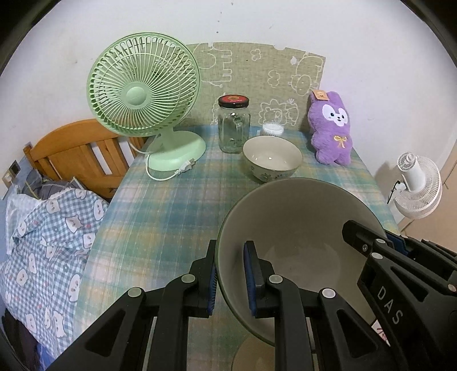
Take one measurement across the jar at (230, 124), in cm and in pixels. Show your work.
Actual size ≈ 7.6 cm
Endpoints: (217, 124), (250, 124)
Size in the image = 250 - 217 = 33 px
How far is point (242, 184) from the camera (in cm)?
37.6
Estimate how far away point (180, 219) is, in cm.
31.8
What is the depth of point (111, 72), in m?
0.18
